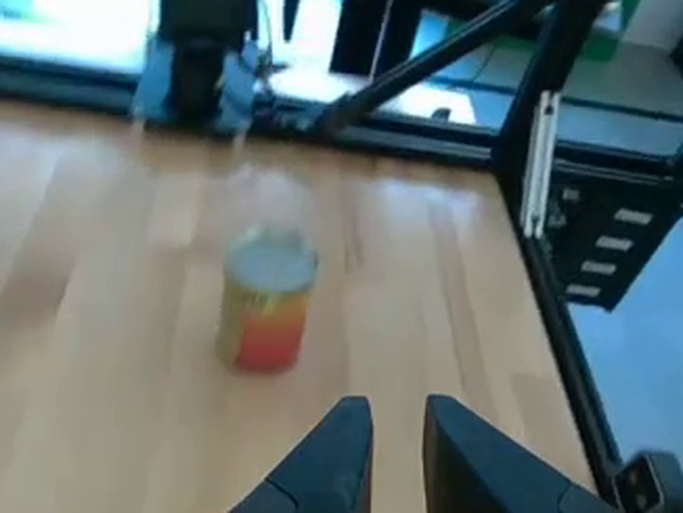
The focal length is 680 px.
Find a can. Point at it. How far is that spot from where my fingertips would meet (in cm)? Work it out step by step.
Where the fingertips would meet: at (391, 424), depth ≈ 11.0 cm
Can: at (269, 258), depth ≈ 47.9 cm
Ahead = object depth - fingertip depth = 47.9 - 11.0 = 36.9 cm
Right of the fingertips ≈ -5.2 cm
Down from the fingertips ≈ -5.3 cm
Straight-line distance = √(ahead² + right² + down²) = √(36.9² + (-5.2)² + (-5.3)²) = 37.6 cm
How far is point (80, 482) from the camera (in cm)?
44.4
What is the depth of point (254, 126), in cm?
75.0
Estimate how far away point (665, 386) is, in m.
1.82
